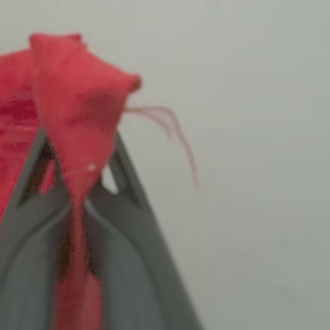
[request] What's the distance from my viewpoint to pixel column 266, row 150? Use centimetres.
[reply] I'd estimate 49.4 centimetres.
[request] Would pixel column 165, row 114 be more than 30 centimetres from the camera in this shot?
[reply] yep
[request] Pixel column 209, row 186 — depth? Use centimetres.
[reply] That's 52.1 centimetres.
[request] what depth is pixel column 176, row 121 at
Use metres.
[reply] Looks like 0.499 metres.
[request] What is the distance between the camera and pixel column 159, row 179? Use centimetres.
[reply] Depth: 52.8 centimetres.
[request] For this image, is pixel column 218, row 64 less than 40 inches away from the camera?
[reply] yep
